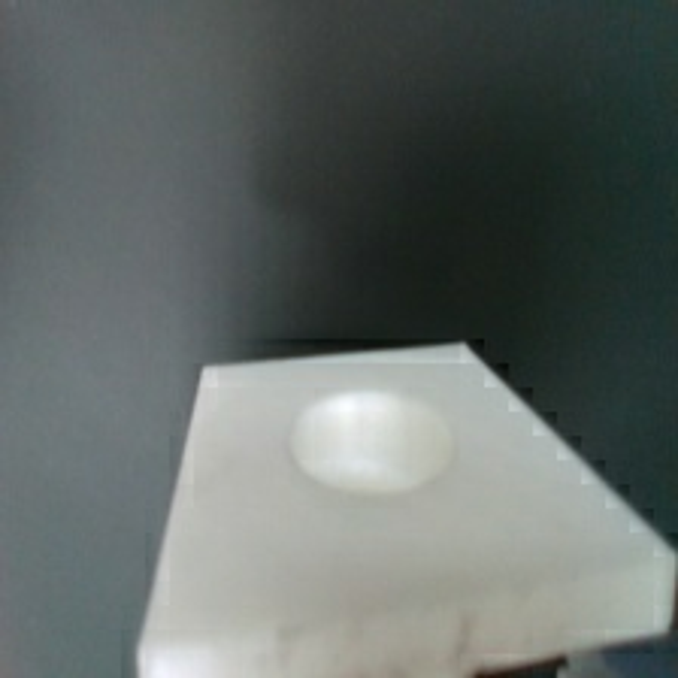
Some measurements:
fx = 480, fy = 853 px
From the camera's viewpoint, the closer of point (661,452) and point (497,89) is point (497,89).
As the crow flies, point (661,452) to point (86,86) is seven inches.
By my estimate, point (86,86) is four inches from the camera.
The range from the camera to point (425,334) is five inches.
